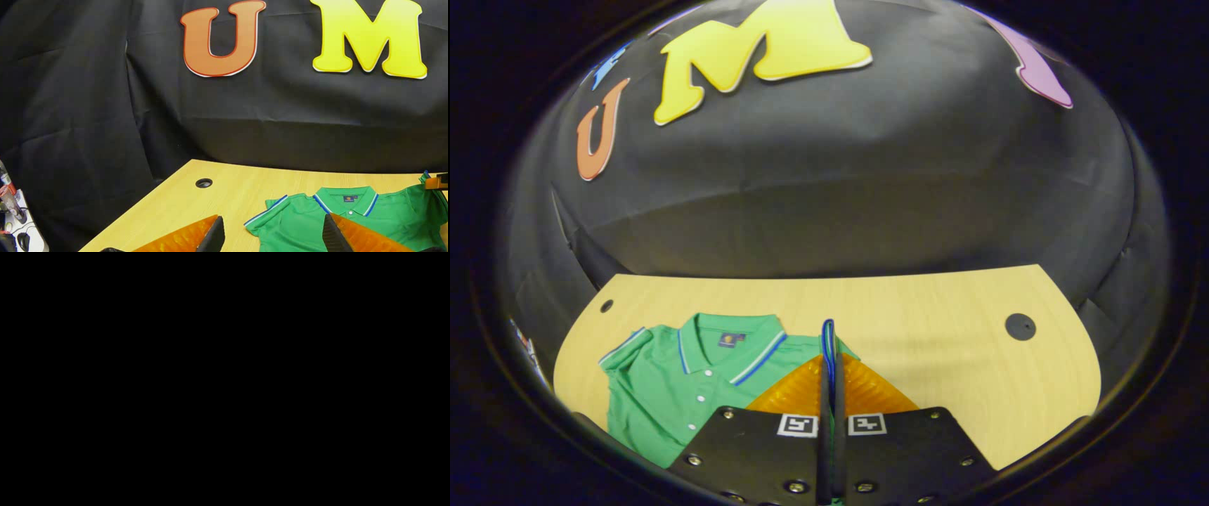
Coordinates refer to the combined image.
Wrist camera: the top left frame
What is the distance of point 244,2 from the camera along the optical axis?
1.785 feet

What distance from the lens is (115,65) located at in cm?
70.3

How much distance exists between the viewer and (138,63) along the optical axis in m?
0.729

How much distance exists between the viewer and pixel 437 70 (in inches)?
12.50

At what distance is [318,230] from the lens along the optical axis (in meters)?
0.343

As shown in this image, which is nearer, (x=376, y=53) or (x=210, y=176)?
(x=376, y=53)

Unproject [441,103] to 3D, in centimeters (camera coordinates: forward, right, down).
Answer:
(33.0, 60.7, -9.1)

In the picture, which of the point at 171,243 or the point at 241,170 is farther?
the point at 241,170

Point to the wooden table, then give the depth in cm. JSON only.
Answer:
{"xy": [170, 209], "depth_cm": 48.8}

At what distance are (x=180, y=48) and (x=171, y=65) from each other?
7.8cm

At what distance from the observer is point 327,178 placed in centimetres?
53.0

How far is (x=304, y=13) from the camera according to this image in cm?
47.3

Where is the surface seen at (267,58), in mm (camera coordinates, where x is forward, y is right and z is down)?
(560, 120, -226)

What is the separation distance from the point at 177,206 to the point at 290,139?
0.397 metres

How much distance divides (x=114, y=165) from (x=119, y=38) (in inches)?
22.37

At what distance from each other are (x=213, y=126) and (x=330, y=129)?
381 millimetres

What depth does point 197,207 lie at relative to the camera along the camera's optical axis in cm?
48.9

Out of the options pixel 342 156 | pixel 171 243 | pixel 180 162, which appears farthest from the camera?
pixel 180 162
